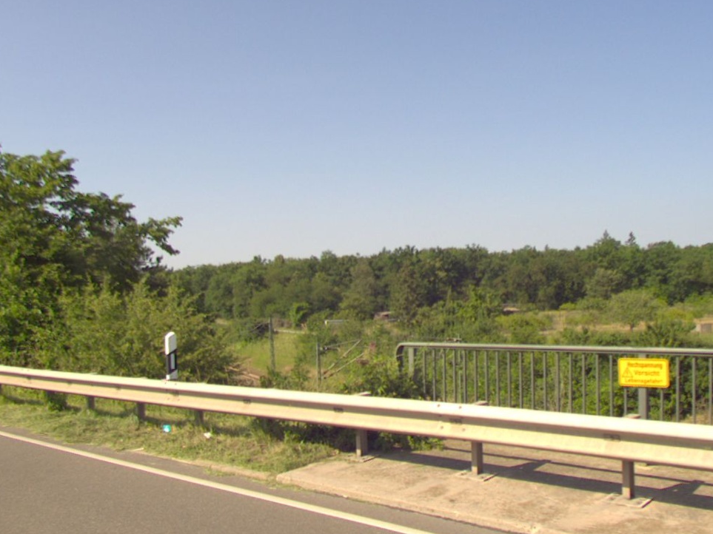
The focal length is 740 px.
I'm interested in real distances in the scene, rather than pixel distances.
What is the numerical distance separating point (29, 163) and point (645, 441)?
41.5 meters

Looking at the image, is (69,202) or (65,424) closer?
(65,424)

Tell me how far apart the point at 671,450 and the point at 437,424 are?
82.6 feet

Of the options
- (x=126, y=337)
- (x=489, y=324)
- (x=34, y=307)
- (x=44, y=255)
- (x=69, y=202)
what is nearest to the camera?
(x=126, y=337)

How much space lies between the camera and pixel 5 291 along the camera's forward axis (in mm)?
19790

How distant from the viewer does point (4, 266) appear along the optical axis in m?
21.8

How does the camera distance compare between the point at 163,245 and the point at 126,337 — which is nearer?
the point at 126,337

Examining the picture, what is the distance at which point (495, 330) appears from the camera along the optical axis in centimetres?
7633

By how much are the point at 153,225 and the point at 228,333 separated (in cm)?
896

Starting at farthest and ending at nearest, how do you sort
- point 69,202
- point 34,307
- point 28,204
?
1. point 69,202
2. point 28,204
3. point 34,307

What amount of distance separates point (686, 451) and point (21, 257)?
4093 centimetres

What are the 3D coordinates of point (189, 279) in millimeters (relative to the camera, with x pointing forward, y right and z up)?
(55197, -12383, -968)

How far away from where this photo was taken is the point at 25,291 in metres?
20.0

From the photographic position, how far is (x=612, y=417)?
5.17 metres

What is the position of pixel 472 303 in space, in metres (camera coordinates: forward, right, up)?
(77.59, 12.26, -3.79)

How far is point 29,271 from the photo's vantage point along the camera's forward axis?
21697 mm

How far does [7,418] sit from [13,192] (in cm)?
1481

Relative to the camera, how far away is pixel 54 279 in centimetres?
2197

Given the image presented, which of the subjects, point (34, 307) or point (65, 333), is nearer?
point (65, 333)

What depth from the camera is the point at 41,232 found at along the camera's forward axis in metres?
22.5

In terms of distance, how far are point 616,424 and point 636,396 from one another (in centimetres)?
4920

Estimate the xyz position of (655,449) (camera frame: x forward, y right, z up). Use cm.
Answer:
(4803, 1983, -1174)

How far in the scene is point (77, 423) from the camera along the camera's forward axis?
9.77 metres
